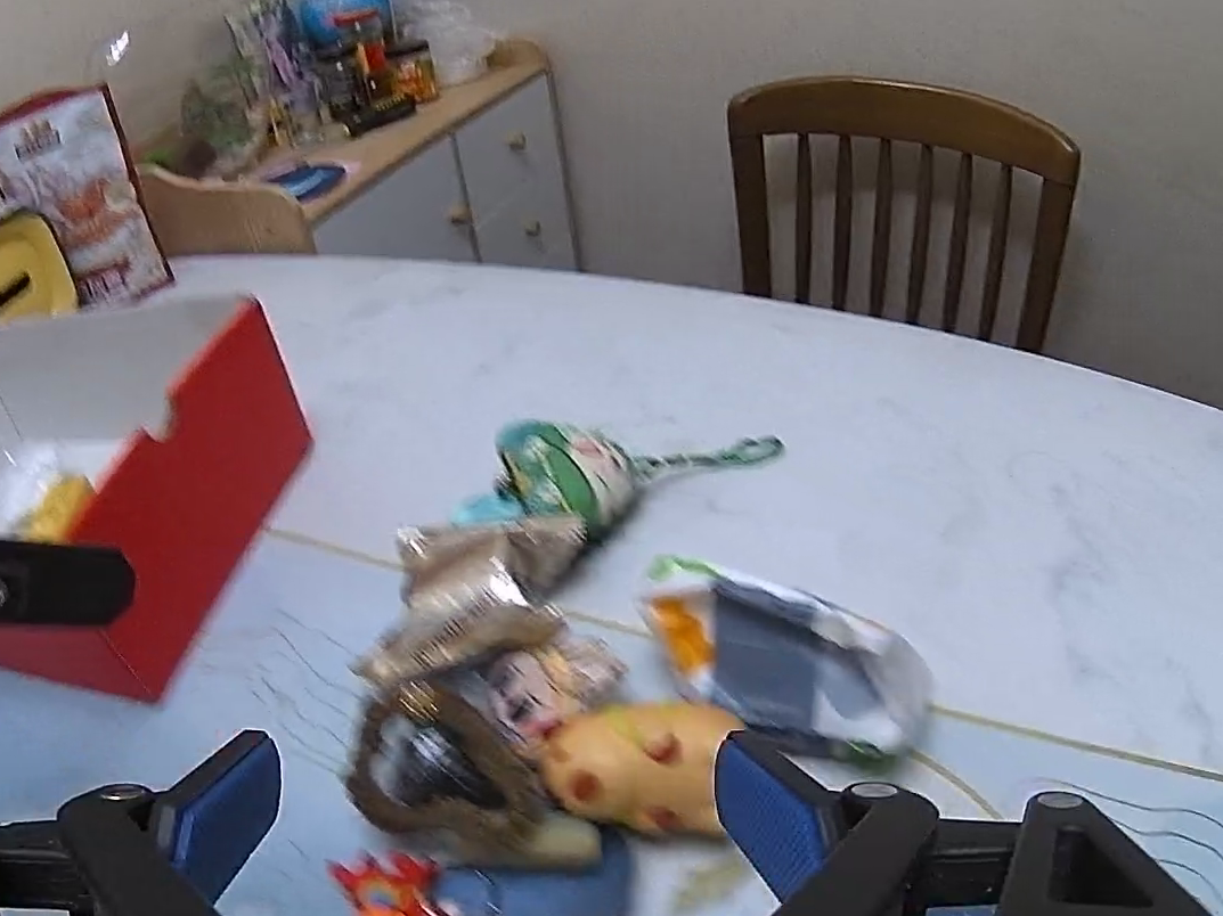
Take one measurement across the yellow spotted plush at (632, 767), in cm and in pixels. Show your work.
Physical size ≈ 4.5 cm
Edges: (622, 828), (643, 702)
Size in pixels = √((643 − 622)² + (828 − 702)²) = 128 px
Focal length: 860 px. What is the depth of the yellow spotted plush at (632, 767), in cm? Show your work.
Depth = focal length × physical size / size in pixels = 860 × 4.5 / 128 = 30.2 cm
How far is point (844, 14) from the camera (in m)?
0.87
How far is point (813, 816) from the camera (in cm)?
9.3
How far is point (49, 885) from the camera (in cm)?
7.8
